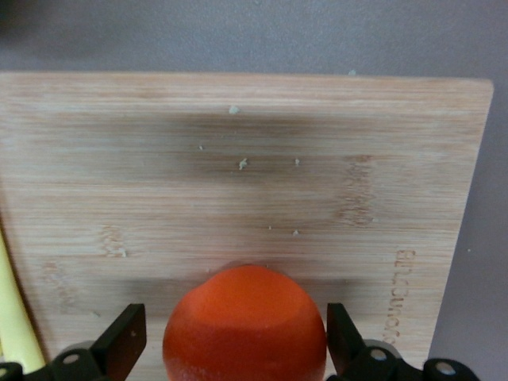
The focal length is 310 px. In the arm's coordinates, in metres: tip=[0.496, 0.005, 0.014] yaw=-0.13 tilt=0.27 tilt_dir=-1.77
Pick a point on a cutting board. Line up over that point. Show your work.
Cutting board: pixel (147, 182)
Going straight down, the gripper lands at: (238, 301)
Gap right in the image ≈ -0.041 m
Gap up in the image ≈ 0.069 m
Image right, in the arm's axes = (cos(yaw), sin(yaw)) = (cos(-0.13), sin(-0.13)) = (0.992, -0.130)
Image up, in the arm's axes = (-sin(yaw), cos(yaw)) = (0.130, 0.992)
Move = gap right * image right + gap up * image up = -0.041 * (0.992, -0.130) + 0.069 * (0.130, 0.992) = (-0.032, 0.074) m
New position = tip + move = (0.496, 0.005) + (-0.032, 0.074) = (0.464, 0.079) m
Distance to move = sqrt((-0.032)^2 + 0.074^2) = 0.081 m
Lined up before the move (within 0.02 m)? 0.081 >= 0.02, so no
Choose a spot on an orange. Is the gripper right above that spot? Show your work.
Orange: pixel (248, 325)
Going straight down, the gripper lands at: (238, 301)
Gap right in the image ≈ 0.008 m
Gap up in the image ≈ 0.024 m (measured parallel to the ground, though from here the point appears below the landing spot)
Image right, in the arm's axes = (cos(yaw), sin(yaw)) = (cos(-0.13), sin(-0.13)) = (0.992, -0.130)
Image up, in the arm's axes = (-sin(yaw), cos(yaw)) = (0.130, 0.992)
Move = gap right * image right + gap up * image up = 0.008 * (0.992, -0.130) + 0.024 * (0.130, 0.992) = (0.011, 0.023) m
New position = tip + move = (0.496, 0.005) + (0.011, 0.023) = (0.507, 0.028) m
Distance to move = sqrt(0.011^2 + 0.023^2) = 0.025 m
Lined up (within 0.02 m)? 0.025 >= 0.02, so no
